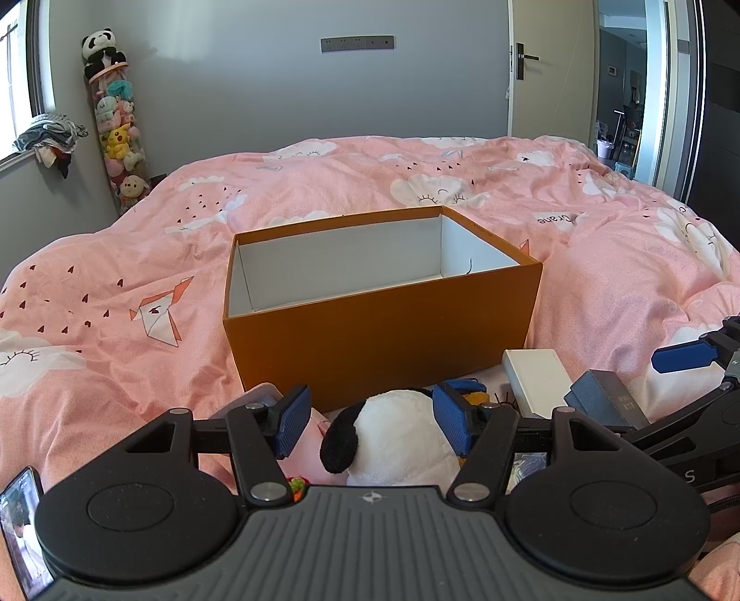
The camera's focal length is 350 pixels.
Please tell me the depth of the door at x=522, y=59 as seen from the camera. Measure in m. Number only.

1.596

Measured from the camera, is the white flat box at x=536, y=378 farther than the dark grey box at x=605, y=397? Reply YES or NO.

YES

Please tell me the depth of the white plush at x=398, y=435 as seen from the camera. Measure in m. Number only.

0.201

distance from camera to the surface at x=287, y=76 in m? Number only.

1.626

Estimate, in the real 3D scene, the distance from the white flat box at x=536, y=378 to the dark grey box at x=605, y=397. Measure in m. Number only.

0.082

